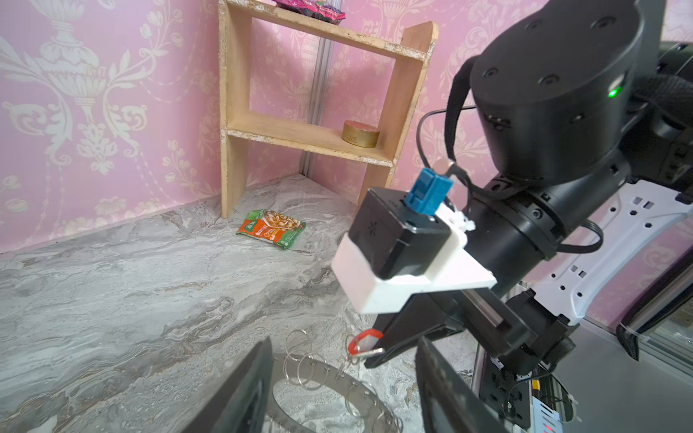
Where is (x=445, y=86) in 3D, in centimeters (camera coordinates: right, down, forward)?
(27.5, -32.0, 65.8)

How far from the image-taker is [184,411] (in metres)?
0.29

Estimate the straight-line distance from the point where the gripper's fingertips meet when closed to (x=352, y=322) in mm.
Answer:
379

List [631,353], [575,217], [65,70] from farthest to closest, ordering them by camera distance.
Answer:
[631,353], [65,70], [575,217]

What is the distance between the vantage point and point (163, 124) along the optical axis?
1.751 feet

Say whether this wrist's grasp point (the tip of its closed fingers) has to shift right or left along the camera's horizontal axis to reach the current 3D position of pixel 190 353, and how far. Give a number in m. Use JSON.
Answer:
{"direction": "left", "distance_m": 0.217}

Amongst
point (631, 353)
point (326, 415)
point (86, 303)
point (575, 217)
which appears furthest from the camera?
point (631, 353)

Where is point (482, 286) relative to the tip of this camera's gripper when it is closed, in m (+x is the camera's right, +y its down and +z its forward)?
(0.078, -0.012, 0.042)

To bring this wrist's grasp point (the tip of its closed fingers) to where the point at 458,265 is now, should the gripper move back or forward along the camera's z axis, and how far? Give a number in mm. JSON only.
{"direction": "forward", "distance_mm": 40}

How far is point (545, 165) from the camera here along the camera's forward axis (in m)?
0.12

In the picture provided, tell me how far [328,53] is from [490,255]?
83.8cm

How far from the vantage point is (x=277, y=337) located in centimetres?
39.0

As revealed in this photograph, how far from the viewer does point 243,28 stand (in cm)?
52.0

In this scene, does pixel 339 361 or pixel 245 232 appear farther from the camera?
pixel 245 232

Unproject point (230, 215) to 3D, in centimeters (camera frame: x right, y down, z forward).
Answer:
(-29.2, 0.7, 62.6)

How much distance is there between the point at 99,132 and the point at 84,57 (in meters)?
0.12

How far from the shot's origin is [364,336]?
17.9cm

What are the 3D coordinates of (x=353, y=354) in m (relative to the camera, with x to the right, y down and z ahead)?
(0.007, 0.099, 0.182)

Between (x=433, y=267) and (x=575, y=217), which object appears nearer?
(x=433, y=267)

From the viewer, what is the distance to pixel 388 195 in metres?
0.10

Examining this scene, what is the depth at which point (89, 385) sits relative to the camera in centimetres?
29.1

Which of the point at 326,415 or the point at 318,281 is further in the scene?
the point at 318,281

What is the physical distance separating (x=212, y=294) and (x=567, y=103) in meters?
0.49

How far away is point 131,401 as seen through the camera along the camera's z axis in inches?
11.35

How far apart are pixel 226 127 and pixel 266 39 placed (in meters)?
0.30

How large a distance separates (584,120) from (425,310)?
0.12 metres

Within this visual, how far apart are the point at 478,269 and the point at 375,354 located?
0.09 meters
